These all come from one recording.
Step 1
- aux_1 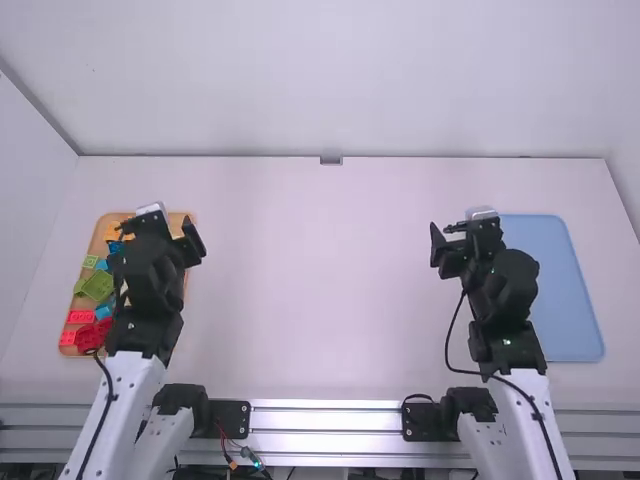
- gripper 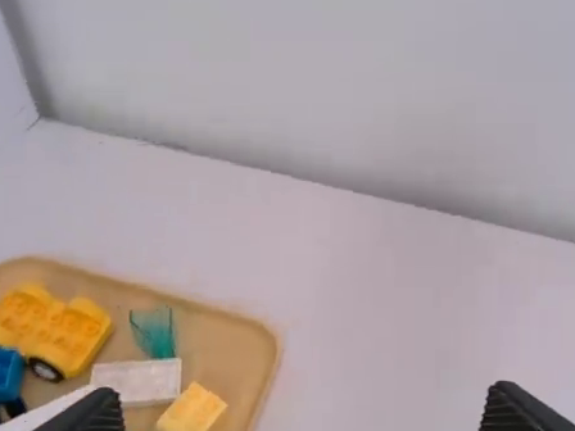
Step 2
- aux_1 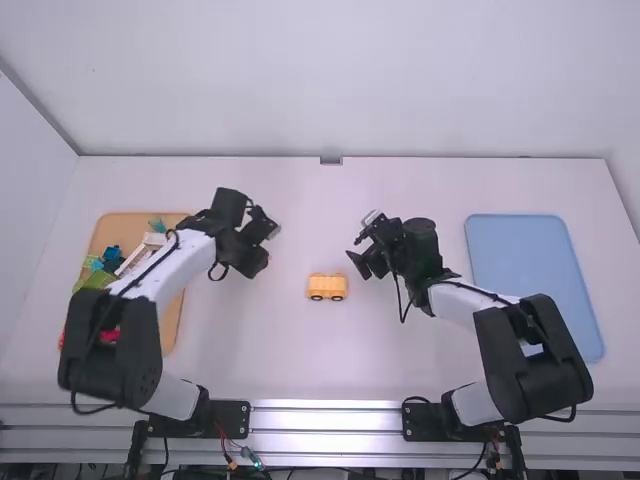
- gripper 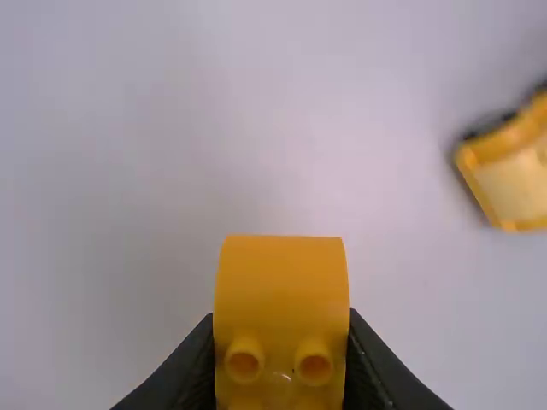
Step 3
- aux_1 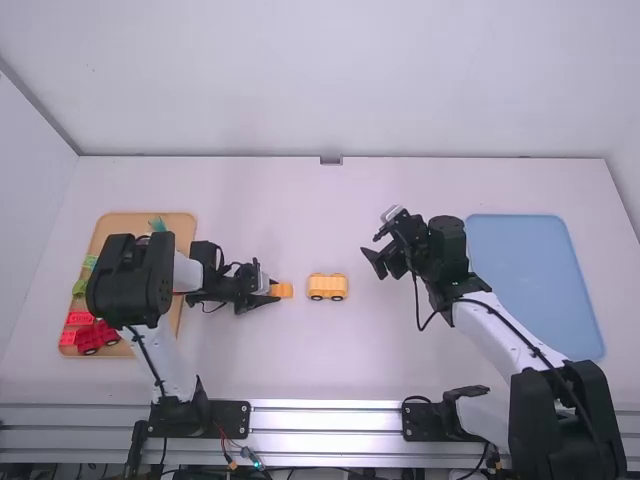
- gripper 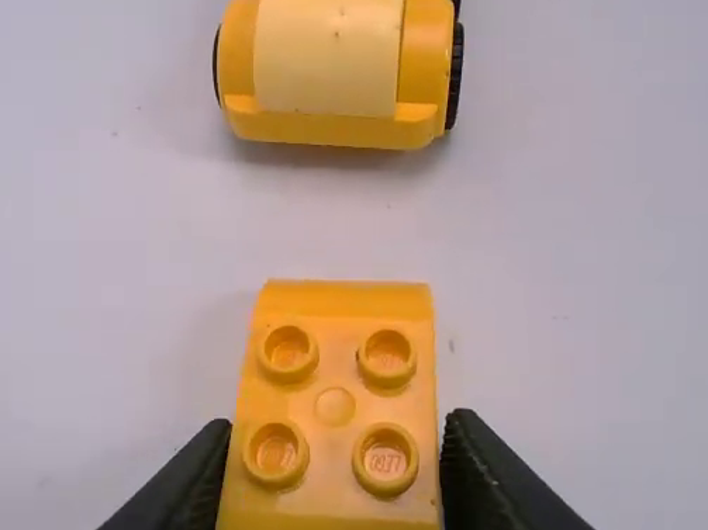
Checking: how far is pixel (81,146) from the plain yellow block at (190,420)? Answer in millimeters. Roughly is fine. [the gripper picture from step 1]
386 millimetres.
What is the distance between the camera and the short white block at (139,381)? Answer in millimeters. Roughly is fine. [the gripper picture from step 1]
364 millimetres.
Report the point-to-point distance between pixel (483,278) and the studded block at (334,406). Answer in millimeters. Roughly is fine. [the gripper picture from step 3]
52 millimetres.
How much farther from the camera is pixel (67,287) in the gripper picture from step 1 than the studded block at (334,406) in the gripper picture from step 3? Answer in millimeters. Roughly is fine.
355 millimetres.
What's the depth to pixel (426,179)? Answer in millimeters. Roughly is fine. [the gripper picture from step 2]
194 millimetres.
